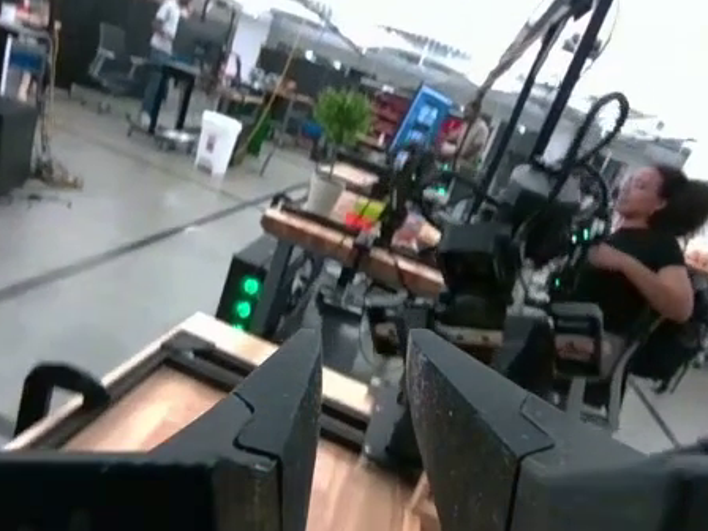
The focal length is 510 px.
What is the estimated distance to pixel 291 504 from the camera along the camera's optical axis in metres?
0.07

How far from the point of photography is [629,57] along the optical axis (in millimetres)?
4599

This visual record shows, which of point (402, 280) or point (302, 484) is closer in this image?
point (302, 484)

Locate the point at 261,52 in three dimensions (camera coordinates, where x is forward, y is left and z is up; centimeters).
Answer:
(543.9, 100.3, 229.0)

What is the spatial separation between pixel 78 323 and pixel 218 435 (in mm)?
2538

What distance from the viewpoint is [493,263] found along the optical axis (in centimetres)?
39.6

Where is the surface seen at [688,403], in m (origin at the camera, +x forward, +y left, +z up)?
(3.957, -2.495, -1.036)

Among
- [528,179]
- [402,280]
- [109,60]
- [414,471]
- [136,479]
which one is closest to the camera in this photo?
[136,479]

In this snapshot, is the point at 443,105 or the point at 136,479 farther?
the point at 443,105

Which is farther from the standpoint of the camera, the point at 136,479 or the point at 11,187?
the point at 11,187

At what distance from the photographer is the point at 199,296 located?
2930mm

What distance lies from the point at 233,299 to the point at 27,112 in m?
2.10

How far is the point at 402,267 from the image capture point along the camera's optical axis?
1694mm

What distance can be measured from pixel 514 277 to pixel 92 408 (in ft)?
1.59

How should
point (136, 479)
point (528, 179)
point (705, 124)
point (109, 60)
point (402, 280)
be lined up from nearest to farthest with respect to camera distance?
point (136, 479) < point (528, 179) < point (402, 280) < point (705, 124) < point (109, 60)

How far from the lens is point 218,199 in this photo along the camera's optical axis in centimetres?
484.0

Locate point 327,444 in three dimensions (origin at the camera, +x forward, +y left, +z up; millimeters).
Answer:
(695, 37, -244)

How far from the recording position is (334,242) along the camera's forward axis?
169.9 centimetres

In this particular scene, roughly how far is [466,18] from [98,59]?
3.93m

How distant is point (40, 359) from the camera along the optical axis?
6.370 feet

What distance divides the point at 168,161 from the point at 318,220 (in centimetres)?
417.0

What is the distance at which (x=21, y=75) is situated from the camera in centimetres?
415.5

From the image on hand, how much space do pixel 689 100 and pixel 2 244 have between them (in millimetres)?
5405
